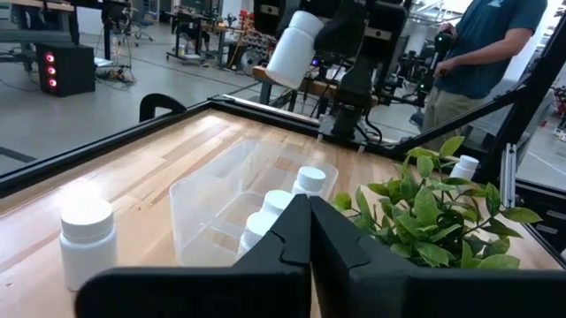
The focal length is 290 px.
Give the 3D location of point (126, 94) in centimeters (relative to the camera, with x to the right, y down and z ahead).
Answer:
(-190.7, -81.7, 343.3)

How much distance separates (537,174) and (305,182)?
3478mm

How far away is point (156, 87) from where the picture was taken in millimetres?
3778

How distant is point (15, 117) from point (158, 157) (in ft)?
9.126

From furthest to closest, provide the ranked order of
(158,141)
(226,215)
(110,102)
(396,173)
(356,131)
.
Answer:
(110,102) → (356,131) → (396,173) → (158,141) → (226,215)

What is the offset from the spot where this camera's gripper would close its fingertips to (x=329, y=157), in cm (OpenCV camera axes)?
(8.9, -2.8, 53.1)

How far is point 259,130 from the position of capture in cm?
71.3

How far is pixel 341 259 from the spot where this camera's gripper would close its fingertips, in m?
0.045

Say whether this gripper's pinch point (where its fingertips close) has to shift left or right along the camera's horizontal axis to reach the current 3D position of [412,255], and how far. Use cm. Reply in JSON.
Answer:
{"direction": "right", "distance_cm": 8.4}

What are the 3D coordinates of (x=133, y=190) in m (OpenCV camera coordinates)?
(-0.203, 0.039, 0.383)

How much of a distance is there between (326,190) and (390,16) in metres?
0.219

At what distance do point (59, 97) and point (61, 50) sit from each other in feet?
1.531

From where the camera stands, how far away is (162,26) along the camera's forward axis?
481.5 cm

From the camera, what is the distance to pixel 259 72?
1.691m

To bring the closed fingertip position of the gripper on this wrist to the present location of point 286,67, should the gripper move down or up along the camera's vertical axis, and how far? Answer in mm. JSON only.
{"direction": "up", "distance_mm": 114}

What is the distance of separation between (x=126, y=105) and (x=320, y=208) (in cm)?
354.8

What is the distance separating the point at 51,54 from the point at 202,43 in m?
2.307

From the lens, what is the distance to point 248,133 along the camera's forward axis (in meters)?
0.677

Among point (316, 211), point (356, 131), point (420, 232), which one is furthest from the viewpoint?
point (356, 131)

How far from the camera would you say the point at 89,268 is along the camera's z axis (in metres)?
0.234

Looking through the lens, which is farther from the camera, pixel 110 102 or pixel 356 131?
pixel 110 102

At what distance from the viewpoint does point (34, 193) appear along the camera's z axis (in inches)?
13.21

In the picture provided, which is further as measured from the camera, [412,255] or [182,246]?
[182,246]

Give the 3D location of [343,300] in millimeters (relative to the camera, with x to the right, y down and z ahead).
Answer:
(14, 32, 66)

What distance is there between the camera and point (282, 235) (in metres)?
0.073

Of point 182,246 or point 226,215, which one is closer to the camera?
point 182,246

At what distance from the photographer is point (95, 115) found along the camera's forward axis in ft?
8.901
